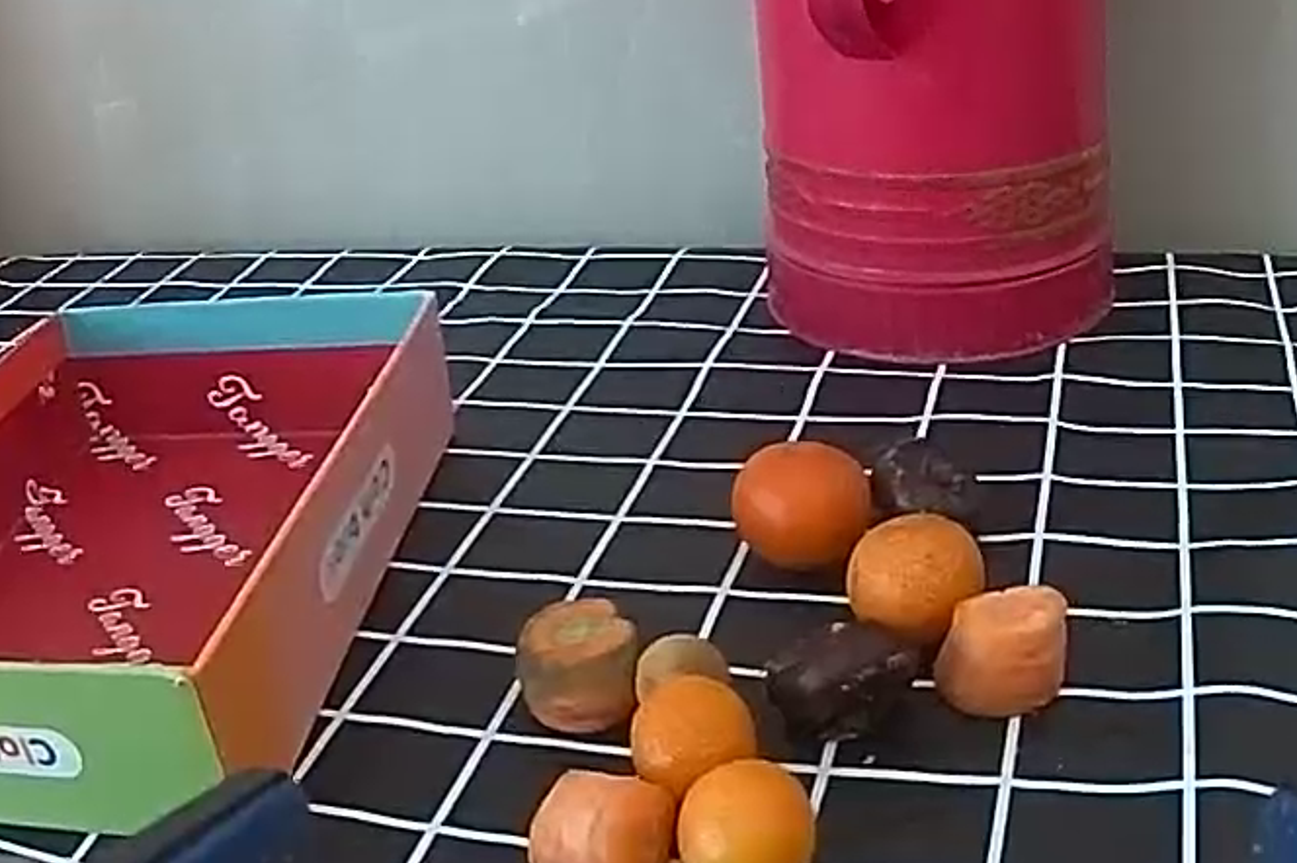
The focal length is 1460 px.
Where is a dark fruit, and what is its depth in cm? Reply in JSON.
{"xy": [840, 682], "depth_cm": 37.0}
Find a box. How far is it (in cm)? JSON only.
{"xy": [92, 602], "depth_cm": 45.2}
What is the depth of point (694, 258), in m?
0.70
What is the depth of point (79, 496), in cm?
51.9
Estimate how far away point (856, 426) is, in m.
0.54
